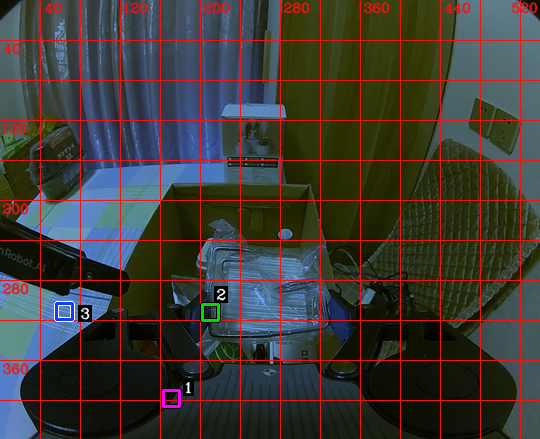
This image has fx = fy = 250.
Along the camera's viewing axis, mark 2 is 119 mm out.
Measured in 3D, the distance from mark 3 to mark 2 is 386 mm.
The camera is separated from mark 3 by 312 mm.
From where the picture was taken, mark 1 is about 45 mm away.
